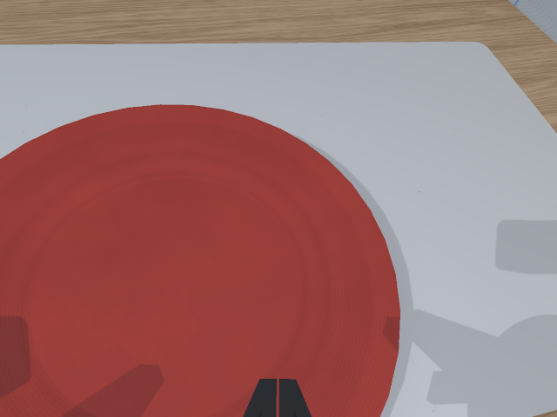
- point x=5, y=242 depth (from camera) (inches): 7.5
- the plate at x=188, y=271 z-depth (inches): 7.9
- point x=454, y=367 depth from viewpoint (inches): 7.7
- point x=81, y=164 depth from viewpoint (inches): 8.7
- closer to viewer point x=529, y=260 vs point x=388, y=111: point x=529, y=260
